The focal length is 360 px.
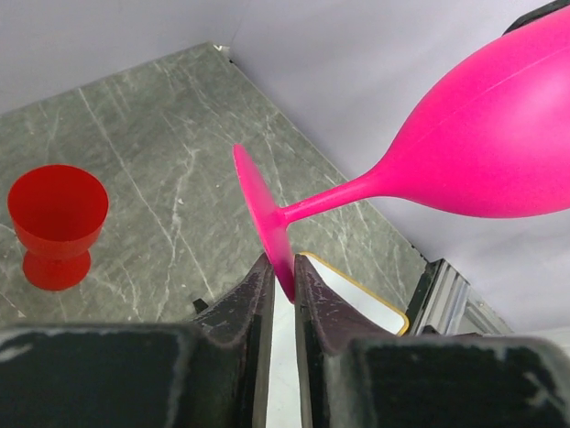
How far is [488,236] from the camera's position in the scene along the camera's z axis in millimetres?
760

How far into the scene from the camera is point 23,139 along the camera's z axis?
20.10 inches

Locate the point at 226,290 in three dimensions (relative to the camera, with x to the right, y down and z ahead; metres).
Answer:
(-0.090, 0.119, 0.556)

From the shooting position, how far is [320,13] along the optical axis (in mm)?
686

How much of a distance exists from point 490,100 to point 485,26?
0.561 m

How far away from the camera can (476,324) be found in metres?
0.860

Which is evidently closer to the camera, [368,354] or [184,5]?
[368,354]

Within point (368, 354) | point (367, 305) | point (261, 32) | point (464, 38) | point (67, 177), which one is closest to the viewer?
point (368, 354)

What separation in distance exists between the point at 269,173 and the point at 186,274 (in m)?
0.269

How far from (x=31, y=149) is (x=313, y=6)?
21.56 inches

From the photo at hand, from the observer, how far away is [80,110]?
0.573 metres

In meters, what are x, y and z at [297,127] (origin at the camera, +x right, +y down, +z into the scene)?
(0.030, -0.207, 0.864)

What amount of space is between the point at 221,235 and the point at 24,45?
36.7cm

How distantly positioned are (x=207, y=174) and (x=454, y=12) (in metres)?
0.488

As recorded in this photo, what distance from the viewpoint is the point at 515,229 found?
2.356ft

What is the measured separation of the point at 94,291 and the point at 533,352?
51.8 cm

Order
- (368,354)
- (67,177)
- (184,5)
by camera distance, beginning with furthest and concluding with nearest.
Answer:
(184,5)
(67,177)
(368,354)

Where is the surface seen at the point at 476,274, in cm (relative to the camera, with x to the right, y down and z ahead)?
(44.7, 14.1, 83.0)

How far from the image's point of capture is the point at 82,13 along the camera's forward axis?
484 mm

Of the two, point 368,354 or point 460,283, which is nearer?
point 368,354

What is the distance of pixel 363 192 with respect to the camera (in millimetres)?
158

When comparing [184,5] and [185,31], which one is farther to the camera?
[185,31]

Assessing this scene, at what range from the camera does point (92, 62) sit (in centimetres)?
57.5
